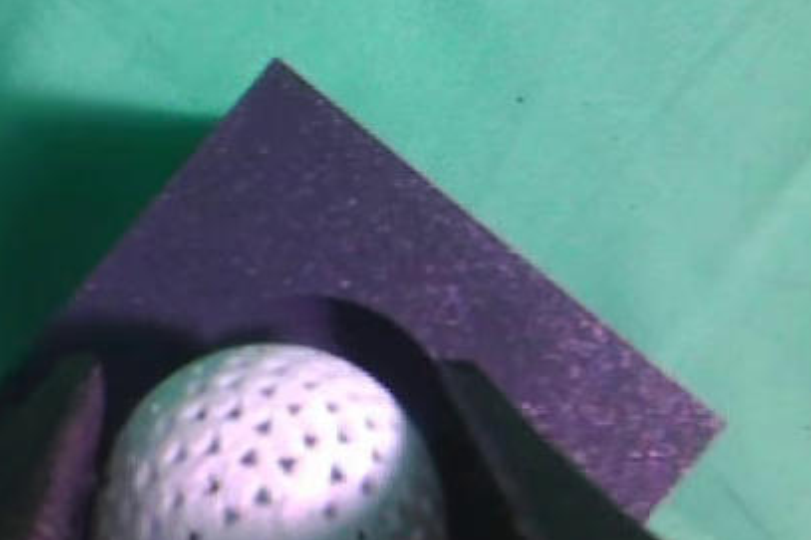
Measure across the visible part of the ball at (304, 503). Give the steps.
Physical size: about 3.5 cm
Opposite edges: (98, 503), (441, 503)
Size in pixels = 441 - 98 = 343 px
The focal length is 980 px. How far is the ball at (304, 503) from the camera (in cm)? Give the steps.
Distance = focal length * physical size / size in pixels = 980 * 3.5 / 343 = 10.0 cm
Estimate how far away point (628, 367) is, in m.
0.137
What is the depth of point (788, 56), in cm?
21.6
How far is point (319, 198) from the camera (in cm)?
14.4
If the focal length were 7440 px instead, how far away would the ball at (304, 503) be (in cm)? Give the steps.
Distance = focal length * physical size / size in pixels = 7440 * 3.5 / 343 = 75.9 cm
